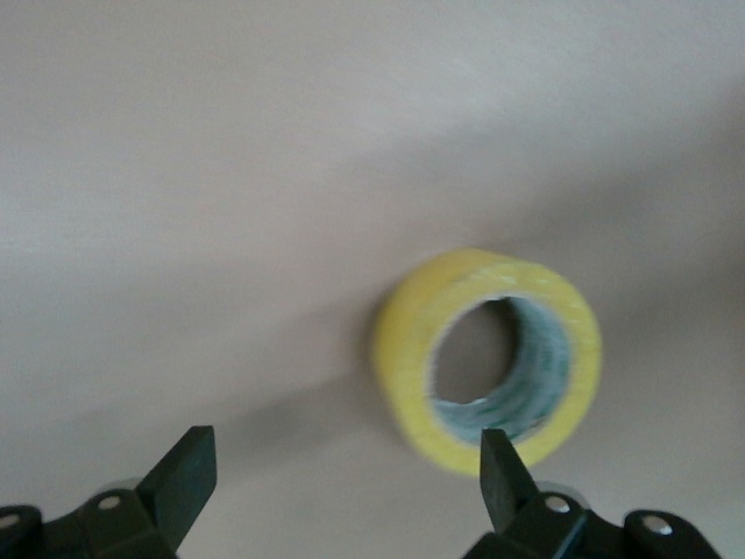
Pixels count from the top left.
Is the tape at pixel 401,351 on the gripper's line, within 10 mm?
No.
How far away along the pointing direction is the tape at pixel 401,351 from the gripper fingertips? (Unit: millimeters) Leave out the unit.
49
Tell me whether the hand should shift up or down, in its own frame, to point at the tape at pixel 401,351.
up
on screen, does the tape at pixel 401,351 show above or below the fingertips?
Above.
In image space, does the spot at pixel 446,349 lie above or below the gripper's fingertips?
Above.
